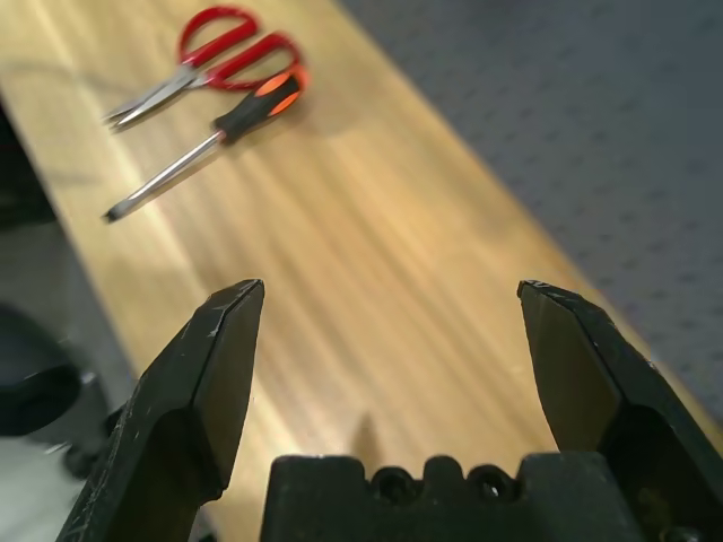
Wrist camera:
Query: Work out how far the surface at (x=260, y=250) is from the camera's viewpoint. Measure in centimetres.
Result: Around 29.1 cm.
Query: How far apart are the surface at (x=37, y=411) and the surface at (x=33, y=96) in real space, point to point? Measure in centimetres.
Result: 34.9 cm
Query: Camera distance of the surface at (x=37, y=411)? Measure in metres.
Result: 0.486 m or so.
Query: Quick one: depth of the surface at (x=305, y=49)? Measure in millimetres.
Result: That's 395 mm.
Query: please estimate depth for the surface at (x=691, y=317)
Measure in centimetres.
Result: Roughly 27.3 cm.
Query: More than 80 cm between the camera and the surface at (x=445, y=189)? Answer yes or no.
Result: no
